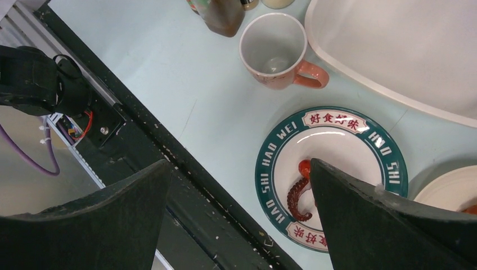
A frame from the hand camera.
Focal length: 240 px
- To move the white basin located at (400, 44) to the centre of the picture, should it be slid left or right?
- Left.
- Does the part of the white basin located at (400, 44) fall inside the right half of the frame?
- Yes.
